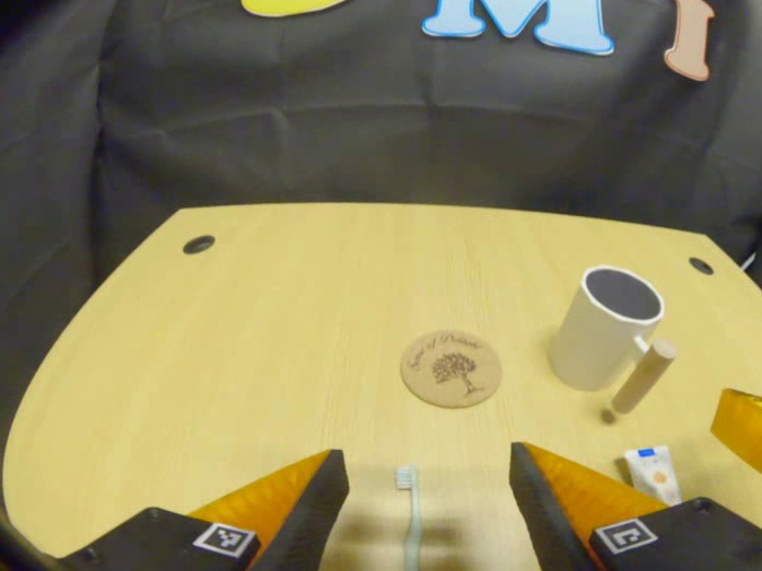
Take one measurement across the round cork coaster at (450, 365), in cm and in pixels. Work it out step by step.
Physical size: about 9.3 cm
Edges: (400, 369), (501, 369)
Size in the image = 501 - 400 = 101 px
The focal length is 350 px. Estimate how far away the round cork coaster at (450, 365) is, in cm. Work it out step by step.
Depth = focal length * physical size / size in the image = 350 * 9.3 / 101 = 32.2 cm
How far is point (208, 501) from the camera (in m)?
0.180
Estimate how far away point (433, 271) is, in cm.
44.4
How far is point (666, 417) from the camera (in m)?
0.268
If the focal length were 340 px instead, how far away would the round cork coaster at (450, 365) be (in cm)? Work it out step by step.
Depth = focal length * physical size / size in the image = 340 * 9.3 / 101 = 31.3 cm
